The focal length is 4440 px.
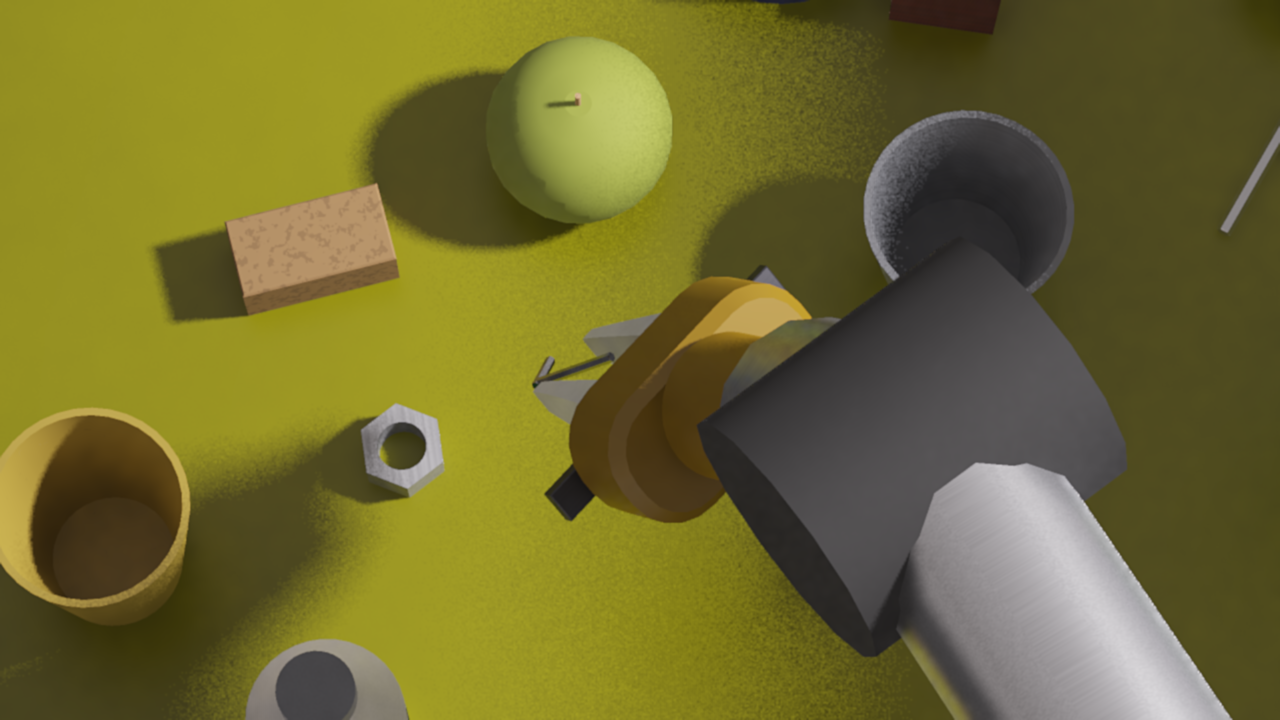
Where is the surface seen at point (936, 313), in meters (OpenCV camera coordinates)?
(0.101, -0.016, 1.513)

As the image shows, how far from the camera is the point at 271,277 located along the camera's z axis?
6.113ft

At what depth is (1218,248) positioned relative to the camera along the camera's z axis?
189.9cm

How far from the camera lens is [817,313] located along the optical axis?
1.891m

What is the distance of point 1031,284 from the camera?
5.955 ft

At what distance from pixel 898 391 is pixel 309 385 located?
0.446 meters

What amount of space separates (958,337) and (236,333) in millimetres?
474

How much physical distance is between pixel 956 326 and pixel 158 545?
0.477 m

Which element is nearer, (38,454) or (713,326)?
(713,326)

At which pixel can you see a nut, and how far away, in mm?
[394, 425], 1865 mm

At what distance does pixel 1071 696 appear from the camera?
1.463 meters

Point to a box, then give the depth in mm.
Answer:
(312, 249), 1866 mm

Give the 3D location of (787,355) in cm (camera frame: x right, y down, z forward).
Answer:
(5.2, -0.2, 156.7)

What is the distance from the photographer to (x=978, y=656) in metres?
1.481

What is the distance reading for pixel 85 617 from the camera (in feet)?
5.979

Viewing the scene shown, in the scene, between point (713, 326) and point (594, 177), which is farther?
point (594, 177)

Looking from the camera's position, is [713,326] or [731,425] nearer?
[731,425]

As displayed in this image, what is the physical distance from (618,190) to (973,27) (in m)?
0.183

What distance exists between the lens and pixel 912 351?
59.31 inches
